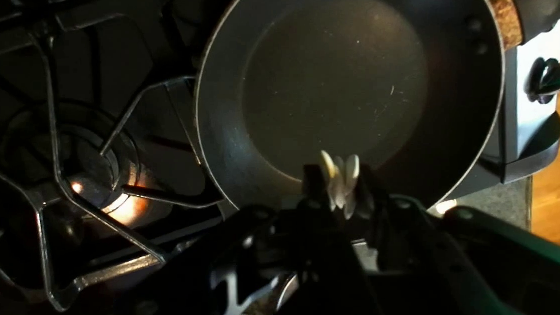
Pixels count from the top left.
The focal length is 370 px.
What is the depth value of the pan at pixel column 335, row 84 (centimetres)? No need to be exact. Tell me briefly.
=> Along the camera's viewing axis, the pan at pixel column 335, row 84 is 26 centimetres out.
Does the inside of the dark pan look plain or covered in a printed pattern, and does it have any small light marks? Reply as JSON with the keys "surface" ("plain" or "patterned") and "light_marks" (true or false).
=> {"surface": "plain", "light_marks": true}
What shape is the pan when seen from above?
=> The pan is round.
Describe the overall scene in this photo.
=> A dark, empty pan is seen from above on a black stovetop with metal grates. A burner is visible on the left, and part of a black gripper with pale fingertips reaches in from the bottom. The lighting is dim, with a brighter area along the right edge.
